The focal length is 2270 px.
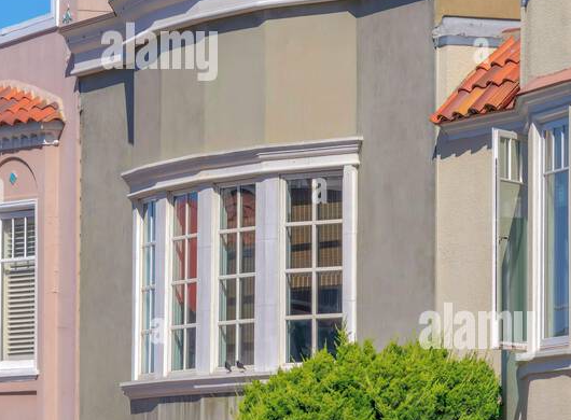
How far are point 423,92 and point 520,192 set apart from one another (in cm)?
179

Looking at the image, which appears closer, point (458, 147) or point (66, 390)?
point (458, 147)

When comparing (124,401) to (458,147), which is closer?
(458,147)

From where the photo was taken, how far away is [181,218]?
2452cm

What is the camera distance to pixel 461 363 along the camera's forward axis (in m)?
20.4

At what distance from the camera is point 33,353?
2700 centimetres

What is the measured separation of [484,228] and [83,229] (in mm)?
7112

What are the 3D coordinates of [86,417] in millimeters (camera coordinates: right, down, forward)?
(-2281, 2380, 26102)

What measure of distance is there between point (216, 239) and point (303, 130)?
1609mm

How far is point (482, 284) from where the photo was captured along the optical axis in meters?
20.7

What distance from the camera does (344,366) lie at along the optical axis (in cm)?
2045

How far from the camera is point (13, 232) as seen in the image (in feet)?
90.0

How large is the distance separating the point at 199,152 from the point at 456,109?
4114 millimetres

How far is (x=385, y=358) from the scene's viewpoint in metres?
20.3

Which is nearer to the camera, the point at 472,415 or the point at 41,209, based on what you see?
the point at 472,415

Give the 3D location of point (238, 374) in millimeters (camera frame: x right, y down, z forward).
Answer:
(-475, 1659, 23050)

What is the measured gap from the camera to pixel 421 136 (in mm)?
21470

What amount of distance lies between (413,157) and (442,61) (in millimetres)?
972

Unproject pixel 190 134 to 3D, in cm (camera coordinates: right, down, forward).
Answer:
(-102, -81, 2434)

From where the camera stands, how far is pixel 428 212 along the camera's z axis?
21.3 m

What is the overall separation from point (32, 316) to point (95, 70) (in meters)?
3.13
